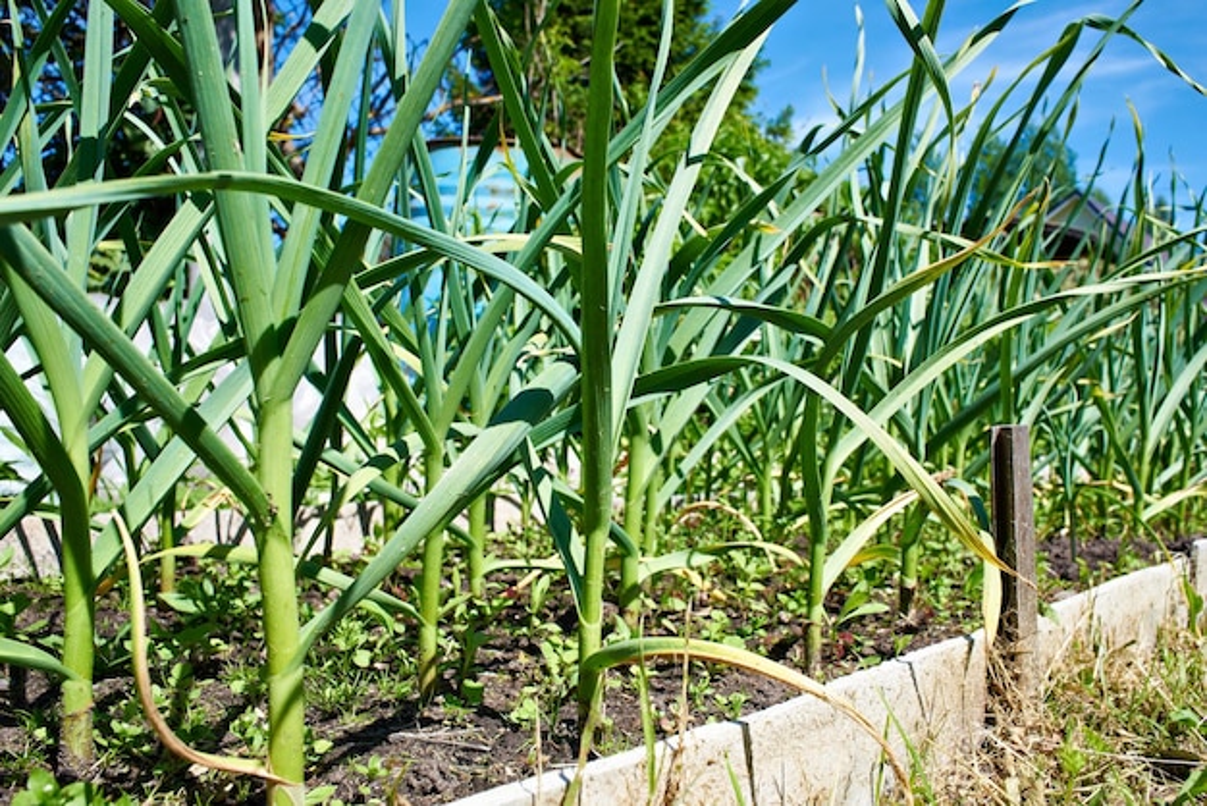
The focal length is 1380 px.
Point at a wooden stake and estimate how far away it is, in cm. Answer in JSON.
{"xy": [1017, 560], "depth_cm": 149.4}
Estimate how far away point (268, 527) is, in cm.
101.3
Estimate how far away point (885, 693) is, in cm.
138.2
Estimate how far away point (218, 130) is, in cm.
96.7
